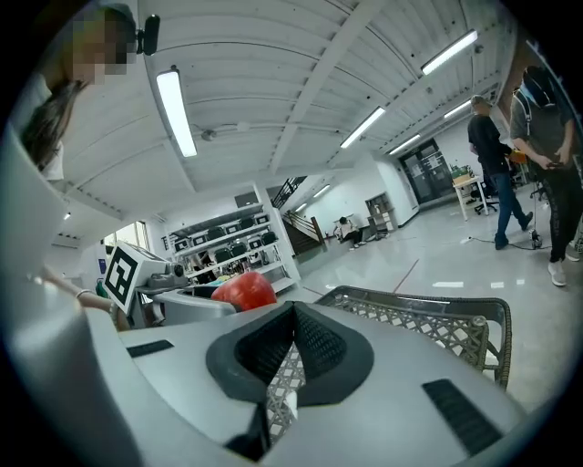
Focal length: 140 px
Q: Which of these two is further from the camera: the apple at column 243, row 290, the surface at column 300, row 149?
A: The surface at column 300, row 149.
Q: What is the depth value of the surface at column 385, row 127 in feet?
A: ~9.5 ft.
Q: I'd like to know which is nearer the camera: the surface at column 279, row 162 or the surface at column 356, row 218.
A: The surface at column 279, row 162.
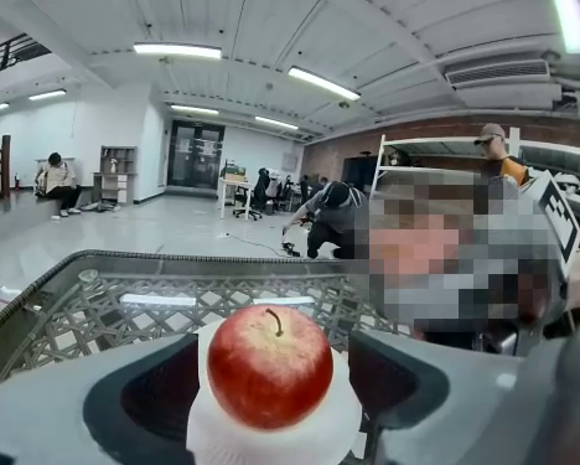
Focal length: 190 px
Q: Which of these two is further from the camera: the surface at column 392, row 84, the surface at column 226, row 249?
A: The surface at column 392, row 84.
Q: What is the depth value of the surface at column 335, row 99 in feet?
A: ~12.1 ft.
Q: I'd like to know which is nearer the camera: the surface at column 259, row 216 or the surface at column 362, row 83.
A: The surface at column 362, row 83.
